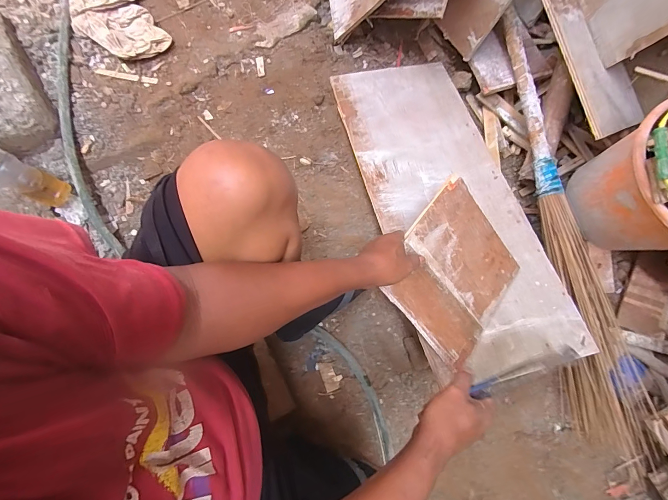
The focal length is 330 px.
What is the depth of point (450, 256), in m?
0.576
